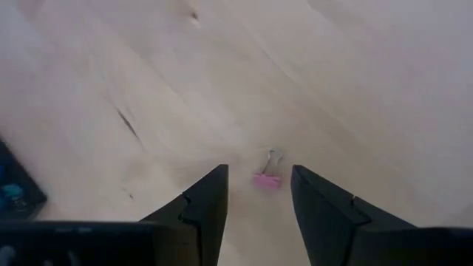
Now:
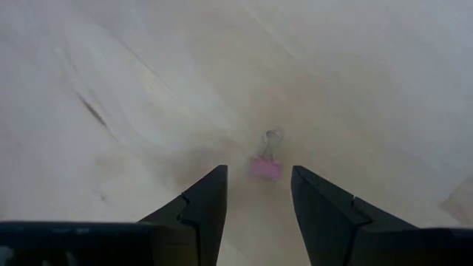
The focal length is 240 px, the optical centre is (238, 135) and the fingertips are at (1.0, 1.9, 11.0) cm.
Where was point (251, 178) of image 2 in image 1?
[255, 190]
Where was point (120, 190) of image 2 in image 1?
[144, 191]
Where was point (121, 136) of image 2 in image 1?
[147, 144]
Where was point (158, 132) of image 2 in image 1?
[178, 143]
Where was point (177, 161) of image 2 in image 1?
[192, 169]
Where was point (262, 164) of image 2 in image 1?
[265, 178]
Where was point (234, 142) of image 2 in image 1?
[241, 156]
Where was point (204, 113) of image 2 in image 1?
[216, 129]
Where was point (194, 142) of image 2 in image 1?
[207, 153]
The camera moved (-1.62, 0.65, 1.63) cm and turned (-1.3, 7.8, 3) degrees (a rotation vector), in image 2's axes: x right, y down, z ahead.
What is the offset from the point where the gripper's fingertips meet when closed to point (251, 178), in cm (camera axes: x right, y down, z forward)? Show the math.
Match in image 1: (255, 190)
Lens distortion: small
Corrected for the turn = (255, 190) rotated by (1.3, -7.8, -3) degrees = (225, 184)
Parallax in x = 225 − 251 = -26 px
Pixels from centre = 225 − 238 = -13 px
Depth = (focal length × move right − pixels from centre × move ahead) / parallax = (240 × (-1.62) − (-13) × 1.63) / (-26) = (-388.8 − (-21.19)) / (-26) = -367.61 / (-26) = 14.1 cm
Right of the camera = (x − centre x) × depth / focal length = (251 − 238) × 14.1 / 240 = 0.8 cm
Down from the camera = (y − centre y) × depth / focal length = (178 − 135) × 14.1 / 240 = 2.5 cm
From the fingertips = (right, down, depth) − fingertips = (0.8, 2.5, 14.1) − (1.0, 1.9, 11.0) = (-0.2, 0.6, 3.1) cm
Would the fingertips close on that exact spot? no
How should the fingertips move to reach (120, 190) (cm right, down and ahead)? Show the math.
Match in image 1: (144, 191)
Lens distortion: small
Corrected for the turn = (144, 191) rotated by (1.3, -7.8, -3) degrees = (108, 195)
Parallax in x = 108 − 120 = -12 px
Pixels from centre = 108 − 238 = -130 px
Depth = (focal length × move right − pixels from centre × move ahead) / parallax = (240 × (-1.62) − (-130) × 1.63) / (-12) = (-388.8 − (-211.9)) / (-12) = -176.9 / (-12) = 14.7 cm
Right of the camera = (x − centre x) × depth / focal length = (120 − 238) × 14.7 / 240 = -7.2 cm
Down from the camera = (y − centre y) × depth / focal length = (190 − 135) × 14.7 / 240 = 3.4 cm
From the fingertips = (right, down, depth) − fingertips = (-7.2, 3.4, 14.7) − (1.0, 1.9, 11.0) = (-8.2, 1.5, 3.7) cm
Would the fingertips close on that exact spot? no
